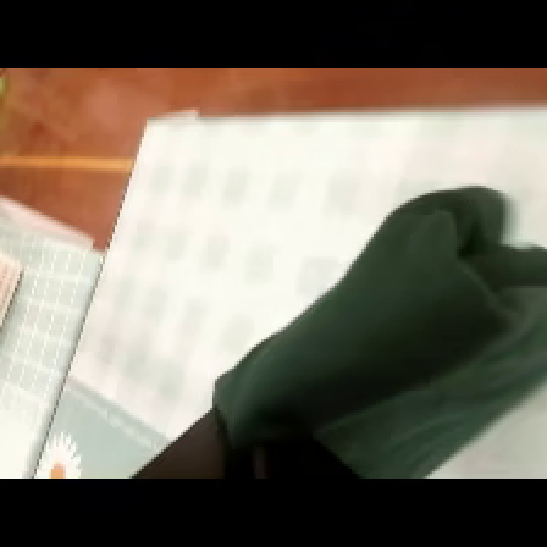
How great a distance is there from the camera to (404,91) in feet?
1.659

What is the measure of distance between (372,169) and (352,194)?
1.09 inches

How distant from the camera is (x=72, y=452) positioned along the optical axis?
0.775 m

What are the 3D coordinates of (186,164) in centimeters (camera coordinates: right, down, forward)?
(-6.5, -17.8, 71.4)

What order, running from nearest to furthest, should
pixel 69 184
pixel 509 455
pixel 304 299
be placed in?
pixel 509 455 → pixel 304 299 → pixel 69 184

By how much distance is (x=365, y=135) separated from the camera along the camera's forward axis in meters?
0.524

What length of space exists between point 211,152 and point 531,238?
39.4 centimetres

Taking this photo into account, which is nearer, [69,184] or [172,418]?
[172,418]

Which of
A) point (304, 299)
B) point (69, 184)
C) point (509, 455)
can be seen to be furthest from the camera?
point (69, 184)

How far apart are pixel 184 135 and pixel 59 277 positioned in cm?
32.3

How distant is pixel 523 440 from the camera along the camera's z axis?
1.265ft

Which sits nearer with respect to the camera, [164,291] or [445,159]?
[445,159]

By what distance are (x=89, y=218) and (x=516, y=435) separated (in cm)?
67.2

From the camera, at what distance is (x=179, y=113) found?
0.745m

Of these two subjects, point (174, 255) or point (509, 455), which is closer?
point (509, 455)

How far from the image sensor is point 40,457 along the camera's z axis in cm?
83.0

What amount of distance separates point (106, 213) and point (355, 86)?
42.6cm

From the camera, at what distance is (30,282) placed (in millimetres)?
959

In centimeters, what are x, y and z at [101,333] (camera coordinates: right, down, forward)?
(-19.0, 4.1, 77.9)

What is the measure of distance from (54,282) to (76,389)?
7.82 inches

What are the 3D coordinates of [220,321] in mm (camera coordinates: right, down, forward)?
(-18, 19, 615)

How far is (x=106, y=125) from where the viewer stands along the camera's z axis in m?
0.877

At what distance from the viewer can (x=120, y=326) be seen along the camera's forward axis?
2.456 feet
